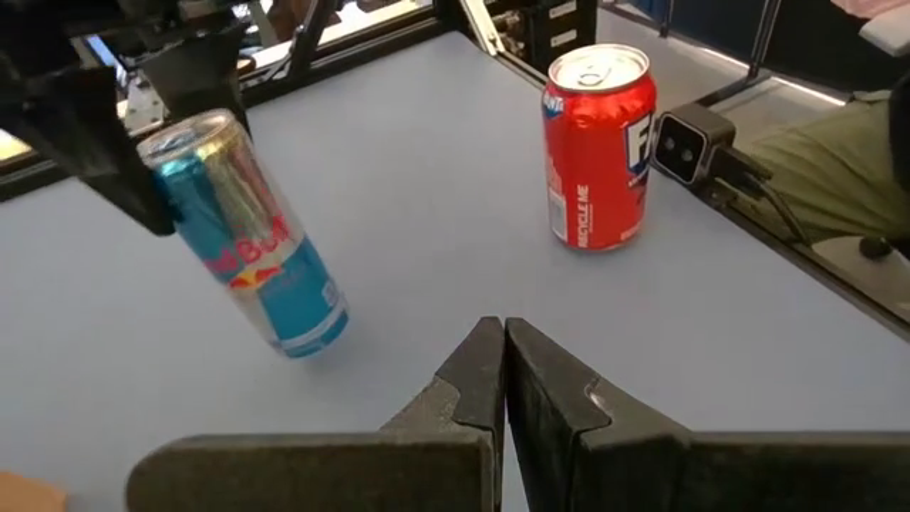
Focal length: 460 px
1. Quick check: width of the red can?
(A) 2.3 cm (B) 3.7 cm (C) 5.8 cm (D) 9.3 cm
C
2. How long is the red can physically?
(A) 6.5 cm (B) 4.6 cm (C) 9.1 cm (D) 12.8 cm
D
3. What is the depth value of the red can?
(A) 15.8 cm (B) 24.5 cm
B
